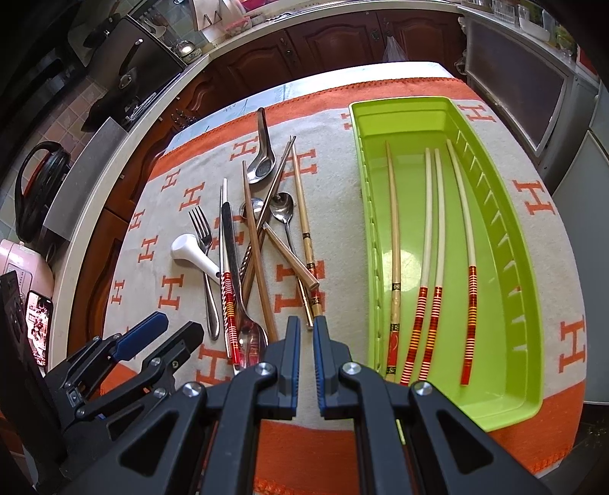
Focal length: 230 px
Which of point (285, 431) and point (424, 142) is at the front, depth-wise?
point (285, 431)
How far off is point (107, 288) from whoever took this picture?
approx. 398 millimetres
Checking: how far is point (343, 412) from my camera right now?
approx. 66 millimetres
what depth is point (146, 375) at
approx. 94 millimetres
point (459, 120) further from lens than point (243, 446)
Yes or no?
yes
